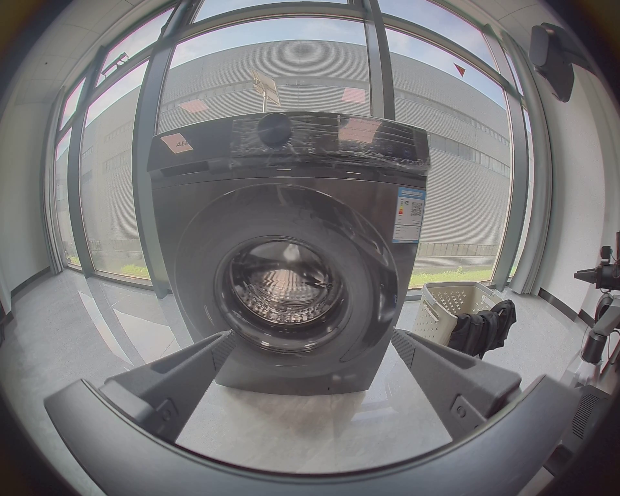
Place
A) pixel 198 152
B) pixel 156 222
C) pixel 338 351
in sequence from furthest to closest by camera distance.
pixel 338 351
pixel 156 222
pixel 198 152

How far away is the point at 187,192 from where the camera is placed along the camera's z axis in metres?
0.275

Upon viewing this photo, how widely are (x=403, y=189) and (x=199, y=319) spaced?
21.56 inches

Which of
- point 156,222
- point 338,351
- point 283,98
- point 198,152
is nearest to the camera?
point 198,152

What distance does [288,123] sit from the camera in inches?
9.47

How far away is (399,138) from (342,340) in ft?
1.537

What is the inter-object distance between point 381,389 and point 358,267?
1.902ft

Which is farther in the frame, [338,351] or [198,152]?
[338,351]

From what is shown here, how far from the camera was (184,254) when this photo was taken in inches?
12.39

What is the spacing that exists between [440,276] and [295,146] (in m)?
1.412

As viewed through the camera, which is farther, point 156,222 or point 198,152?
point 156,222

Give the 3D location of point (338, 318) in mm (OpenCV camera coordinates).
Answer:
(69, 169, 383)

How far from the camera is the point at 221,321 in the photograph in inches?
14.70

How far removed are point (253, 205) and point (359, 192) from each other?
0.190 m

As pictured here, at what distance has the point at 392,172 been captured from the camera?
0.268m

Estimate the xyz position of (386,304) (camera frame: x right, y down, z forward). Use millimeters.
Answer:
(181, 134, 362)

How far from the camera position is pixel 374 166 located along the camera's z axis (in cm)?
26.3

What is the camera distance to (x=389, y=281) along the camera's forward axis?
0.343m

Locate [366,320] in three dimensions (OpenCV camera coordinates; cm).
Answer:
(13.6, 17.5, 37.6)

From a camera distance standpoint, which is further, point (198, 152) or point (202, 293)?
point (202, 293)

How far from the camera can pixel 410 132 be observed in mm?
249

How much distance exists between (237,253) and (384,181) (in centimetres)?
31.4

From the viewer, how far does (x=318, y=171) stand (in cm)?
26.7
